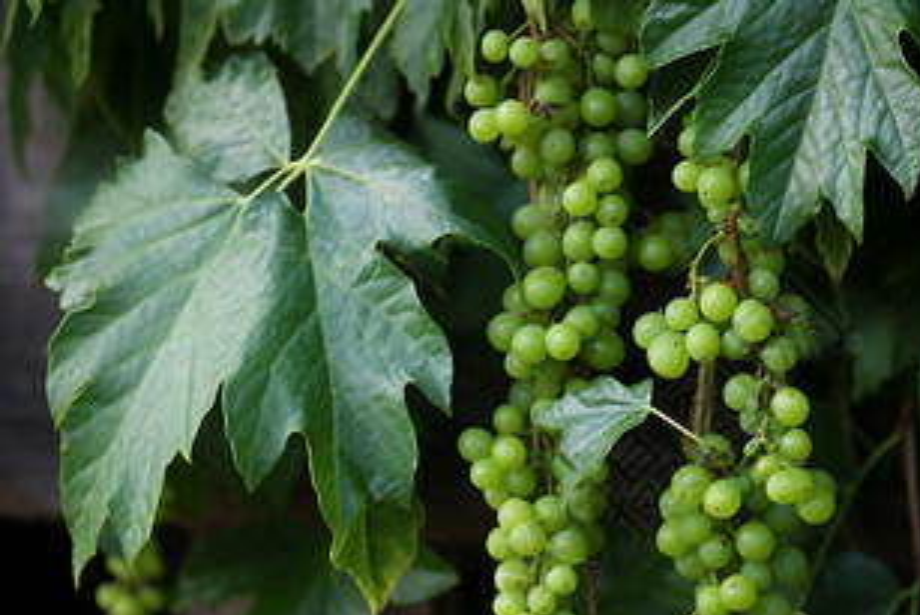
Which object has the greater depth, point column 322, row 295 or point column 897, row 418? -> point column 897, row 418
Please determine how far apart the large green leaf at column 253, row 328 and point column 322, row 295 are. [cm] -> 2.3 cm
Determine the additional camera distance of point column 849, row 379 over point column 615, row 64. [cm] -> 11.4 cm
